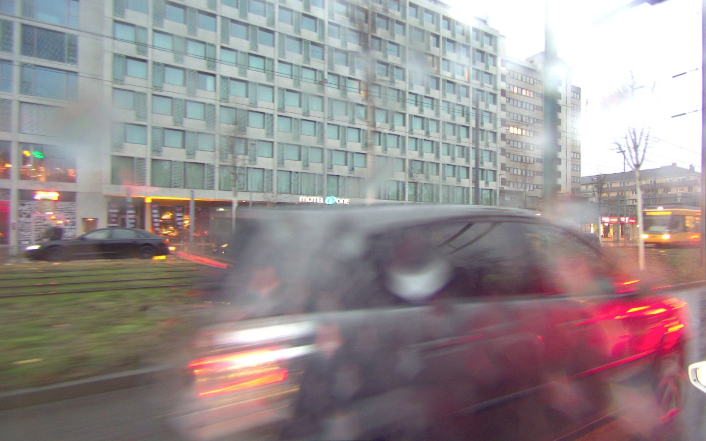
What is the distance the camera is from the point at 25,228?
29.7 metres

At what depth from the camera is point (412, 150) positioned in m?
47.1

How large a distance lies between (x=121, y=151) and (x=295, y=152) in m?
16.1

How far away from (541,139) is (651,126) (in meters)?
5.59

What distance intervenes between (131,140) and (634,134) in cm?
3507

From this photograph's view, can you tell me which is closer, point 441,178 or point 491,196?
point 441,178

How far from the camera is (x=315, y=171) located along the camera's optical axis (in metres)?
40.3

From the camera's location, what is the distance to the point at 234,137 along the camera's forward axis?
15859 millimetres

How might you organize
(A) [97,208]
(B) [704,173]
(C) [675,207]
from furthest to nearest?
(A) [97,208] > (C) [675,207] > (B) [704,173]

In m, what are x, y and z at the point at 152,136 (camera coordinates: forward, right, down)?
(32.46, -18.18, -7.45)

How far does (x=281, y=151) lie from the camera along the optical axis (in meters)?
38.4

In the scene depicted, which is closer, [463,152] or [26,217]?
[26,217]

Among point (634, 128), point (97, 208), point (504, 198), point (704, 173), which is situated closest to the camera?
point (634, 128)

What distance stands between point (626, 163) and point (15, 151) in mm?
40532

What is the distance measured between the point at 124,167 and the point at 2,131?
28.8 ft

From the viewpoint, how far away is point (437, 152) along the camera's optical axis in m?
49.2

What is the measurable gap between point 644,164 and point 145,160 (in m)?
34.7

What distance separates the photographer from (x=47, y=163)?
23.9 metres

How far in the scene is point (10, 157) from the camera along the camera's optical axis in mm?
29133

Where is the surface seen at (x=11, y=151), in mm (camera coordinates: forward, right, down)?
(29125, -27726, -5561)

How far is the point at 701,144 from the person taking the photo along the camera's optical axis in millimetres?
13729

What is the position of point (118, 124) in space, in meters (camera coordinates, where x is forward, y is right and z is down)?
(31.19, -20.41, -8.21)

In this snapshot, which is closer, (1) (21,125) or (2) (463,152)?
(1) (21,125)
